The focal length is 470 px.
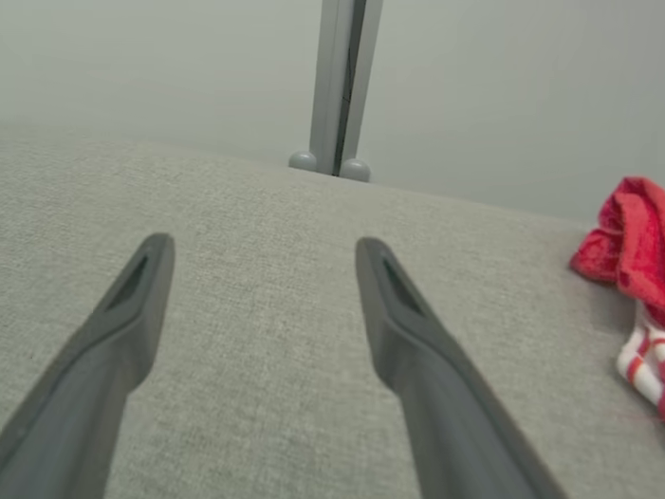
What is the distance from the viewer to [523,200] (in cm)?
59.6

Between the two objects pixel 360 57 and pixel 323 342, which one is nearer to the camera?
pixel 323 342

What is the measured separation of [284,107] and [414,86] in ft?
0.528

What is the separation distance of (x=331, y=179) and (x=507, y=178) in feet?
1.102

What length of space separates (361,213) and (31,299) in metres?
0.181

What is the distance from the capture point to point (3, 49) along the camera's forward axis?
2.008ft

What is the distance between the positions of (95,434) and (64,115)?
743mm

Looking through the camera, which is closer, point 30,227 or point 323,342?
point 323,342

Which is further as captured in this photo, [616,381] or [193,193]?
[193,193]

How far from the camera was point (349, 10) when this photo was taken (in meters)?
0.511

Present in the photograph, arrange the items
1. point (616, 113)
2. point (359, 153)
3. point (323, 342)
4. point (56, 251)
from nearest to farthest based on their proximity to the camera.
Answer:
point (323, 342), point (56, 251), point (616, 113), point (359, 153)

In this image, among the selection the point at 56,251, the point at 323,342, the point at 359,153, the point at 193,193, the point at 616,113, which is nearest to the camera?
the point at 323,342

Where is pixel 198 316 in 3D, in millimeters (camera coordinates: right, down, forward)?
(-57, 28, 191)

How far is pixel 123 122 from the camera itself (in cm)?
64.2

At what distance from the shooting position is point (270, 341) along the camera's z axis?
7.33 inches

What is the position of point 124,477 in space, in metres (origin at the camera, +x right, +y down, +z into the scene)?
(-0.063, 0.069, 0.135)

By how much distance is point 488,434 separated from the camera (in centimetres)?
6.7

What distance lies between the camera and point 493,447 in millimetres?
66

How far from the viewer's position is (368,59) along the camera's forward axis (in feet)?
1.748

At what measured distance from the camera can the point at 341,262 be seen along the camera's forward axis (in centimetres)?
23.6

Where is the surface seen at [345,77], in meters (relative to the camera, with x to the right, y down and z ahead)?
(0.015, -0.211, 0.562)

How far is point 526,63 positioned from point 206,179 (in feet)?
1.264

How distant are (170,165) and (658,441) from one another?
0.295 metres
